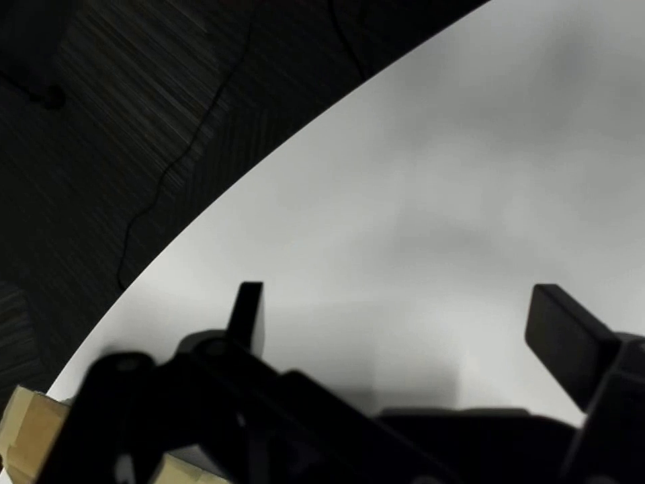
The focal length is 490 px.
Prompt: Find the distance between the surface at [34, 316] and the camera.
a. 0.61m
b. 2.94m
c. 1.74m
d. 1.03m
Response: c

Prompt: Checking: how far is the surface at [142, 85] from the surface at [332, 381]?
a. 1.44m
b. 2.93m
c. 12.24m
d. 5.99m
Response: a

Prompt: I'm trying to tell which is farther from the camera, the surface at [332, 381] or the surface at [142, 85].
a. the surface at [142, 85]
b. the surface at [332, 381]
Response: a

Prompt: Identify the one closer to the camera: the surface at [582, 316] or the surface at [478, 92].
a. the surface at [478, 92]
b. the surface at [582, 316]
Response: b

